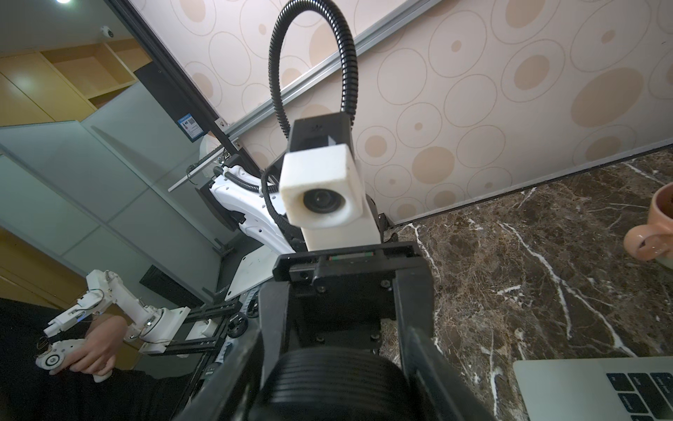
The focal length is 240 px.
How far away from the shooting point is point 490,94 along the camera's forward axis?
0.495 meters

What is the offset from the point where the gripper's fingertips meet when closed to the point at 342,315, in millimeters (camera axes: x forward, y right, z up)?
(66, 4, -17)

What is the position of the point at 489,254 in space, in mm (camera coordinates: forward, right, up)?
(469, 307, -84)

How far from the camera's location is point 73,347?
2.020 ft

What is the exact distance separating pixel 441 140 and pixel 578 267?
1.105ft

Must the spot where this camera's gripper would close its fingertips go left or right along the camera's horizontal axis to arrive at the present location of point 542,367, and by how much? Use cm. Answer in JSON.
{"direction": "right", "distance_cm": 27.6}

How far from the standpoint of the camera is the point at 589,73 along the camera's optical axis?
1.464ft

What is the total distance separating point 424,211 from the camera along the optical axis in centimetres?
69.9

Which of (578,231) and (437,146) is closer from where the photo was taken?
(578,231)

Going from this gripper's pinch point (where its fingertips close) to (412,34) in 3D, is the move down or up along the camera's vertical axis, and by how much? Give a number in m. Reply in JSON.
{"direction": "up", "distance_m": 0.368}

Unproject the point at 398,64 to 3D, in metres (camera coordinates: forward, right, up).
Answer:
(0.493, 0.131, 0.282)

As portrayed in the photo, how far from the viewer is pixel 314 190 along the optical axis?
9.9 cm

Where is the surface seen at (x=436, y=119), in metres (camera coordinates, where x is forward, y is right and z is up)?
(0.543, 0.234, 0.192)

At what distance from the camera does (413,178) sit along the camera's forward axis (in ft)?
2.104

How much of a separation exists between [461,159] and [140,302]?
1133 millimetres

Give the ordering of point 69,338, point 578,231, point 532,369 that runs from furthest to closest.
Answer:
1. point 69,338
2. point 578,231
3. point 532,369

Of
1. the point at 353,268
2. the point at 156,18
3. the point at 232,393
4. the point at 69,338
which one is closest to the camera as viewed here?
the point at 232,393

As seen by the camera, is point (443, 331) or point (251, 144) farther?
point (251, 144)

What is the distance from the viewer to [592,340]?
31.2 centimetres

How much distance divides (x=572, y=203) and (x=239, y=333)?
0.832 m

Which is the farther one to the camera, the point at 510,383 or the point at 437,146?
the point at 437,146

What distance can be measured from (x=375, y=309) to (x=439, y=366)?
8.5cm

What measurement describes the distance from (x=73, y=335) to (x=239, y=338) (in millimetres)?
483

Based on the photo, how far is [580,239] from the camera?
1.324ft

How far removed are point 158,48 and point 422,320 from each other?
0.749 meters

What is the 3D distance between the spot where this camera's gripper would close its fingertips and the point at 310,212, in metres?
0.052

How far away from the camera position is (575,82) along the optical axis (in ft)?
1.502
